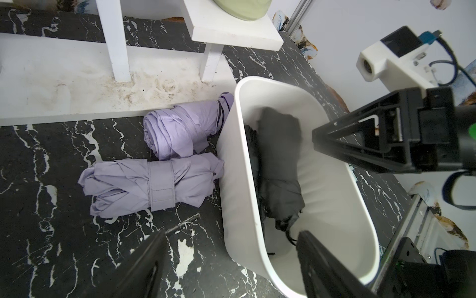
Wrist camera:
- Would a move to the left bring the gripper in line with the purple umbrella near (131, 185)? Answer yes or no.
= yes
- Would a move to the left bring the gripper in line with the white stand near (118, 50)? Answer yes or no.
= yes
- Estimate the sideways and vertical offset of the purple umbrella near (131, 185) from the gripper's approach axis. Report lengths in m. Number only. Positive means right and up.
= -0.118, -0.039
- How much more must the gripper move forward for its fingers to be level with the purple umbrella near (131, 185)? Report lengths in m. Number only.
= 0.091
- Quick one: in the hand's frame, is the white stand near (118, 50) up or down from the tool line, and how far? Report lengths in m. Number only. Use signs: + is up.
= 0.094
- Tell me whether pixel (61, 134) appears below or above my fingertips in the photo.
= above
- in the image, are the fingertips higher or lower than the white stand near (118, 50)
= lower
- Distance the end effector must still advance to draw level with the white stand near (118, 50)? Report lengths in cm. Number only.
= 21.5
